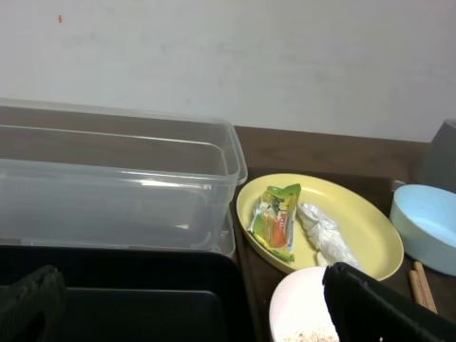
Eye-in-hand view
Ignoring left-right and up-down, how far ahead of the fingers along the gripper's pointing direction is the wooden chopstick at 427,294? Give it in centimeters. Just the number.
14.3
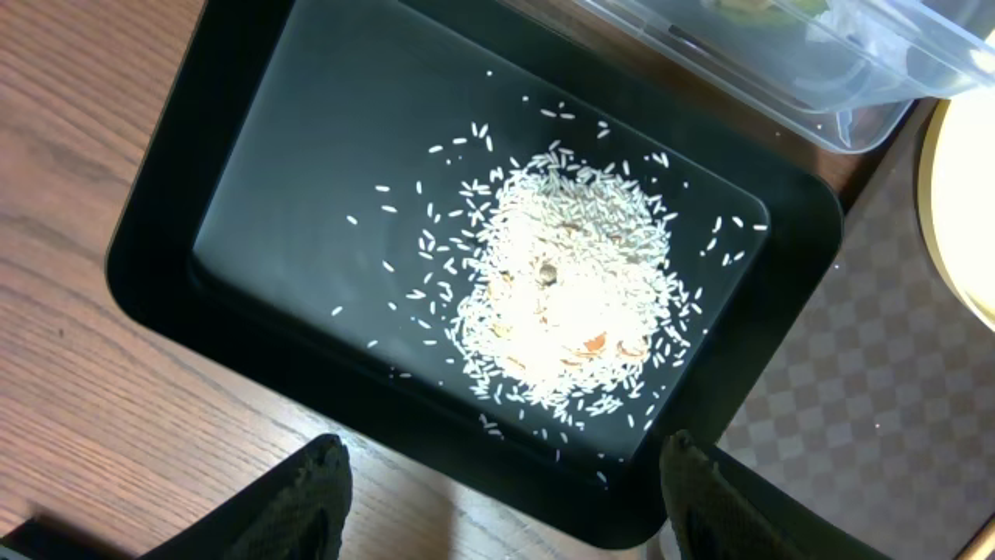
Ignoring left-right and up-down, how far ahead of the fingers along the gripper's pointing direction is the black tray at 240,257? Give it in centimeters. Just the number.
15.9
